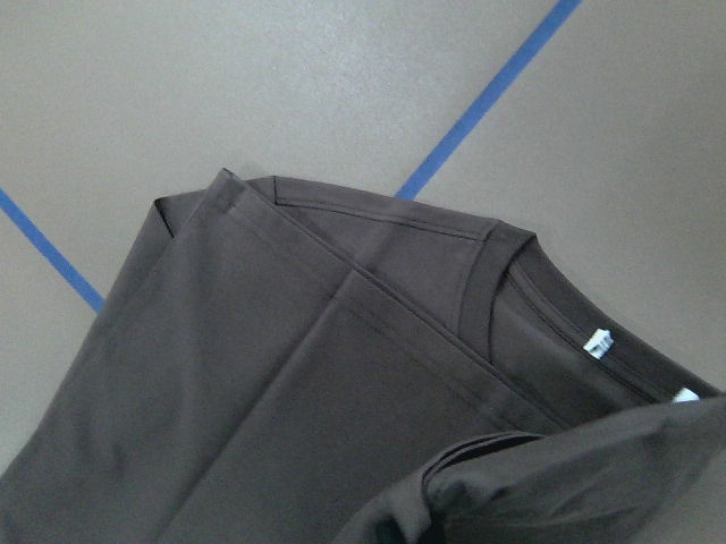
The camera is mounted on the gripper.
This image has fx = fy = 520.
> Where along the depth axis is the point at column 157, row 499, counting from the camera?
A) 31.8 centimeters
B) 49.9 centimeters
A
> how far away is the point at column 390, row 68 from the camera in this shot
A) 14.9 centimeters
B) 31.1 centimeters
B
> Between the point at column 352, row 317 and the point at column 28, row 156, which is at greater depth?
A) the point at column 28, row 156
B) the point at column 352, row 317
A
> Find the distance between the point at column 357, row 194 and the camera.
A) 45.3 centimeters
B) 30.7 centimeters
B
